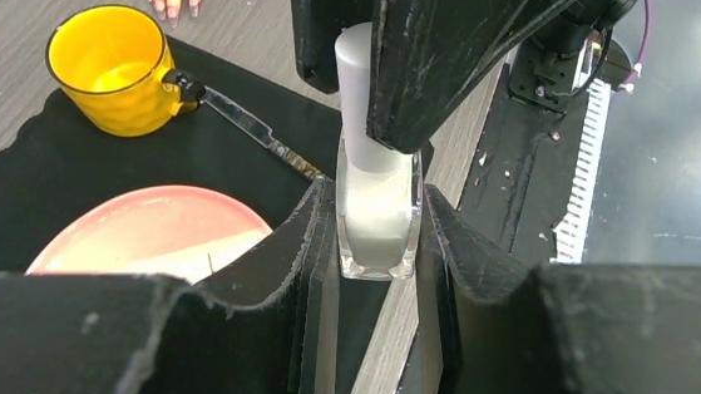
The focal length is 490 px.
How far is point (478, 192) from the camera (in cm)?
48.2
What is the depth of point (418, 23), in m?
0.074
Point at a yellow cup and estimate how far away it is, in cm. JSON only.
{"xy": [109, 60], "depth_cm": 44.8}
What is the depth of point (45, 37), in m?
0.483
